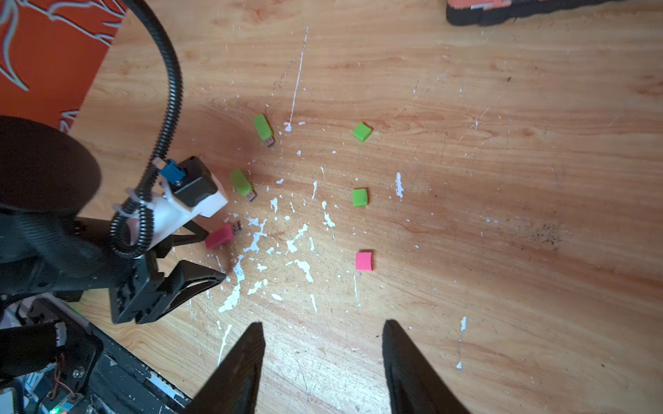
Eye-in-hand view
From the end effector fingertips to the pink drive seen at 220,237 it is 267 mm.
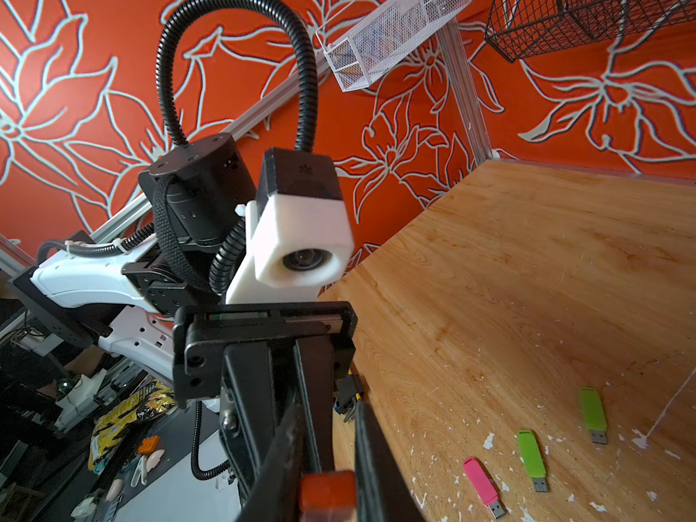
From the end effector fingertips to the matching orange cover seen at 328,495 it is 32 mm.
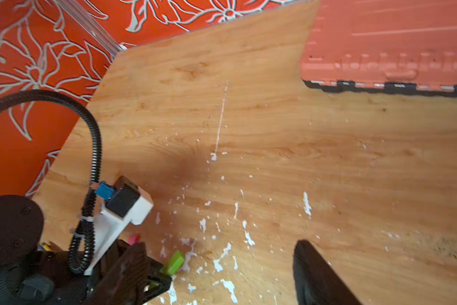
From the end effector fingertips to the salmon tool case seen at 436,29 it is 364 mm.
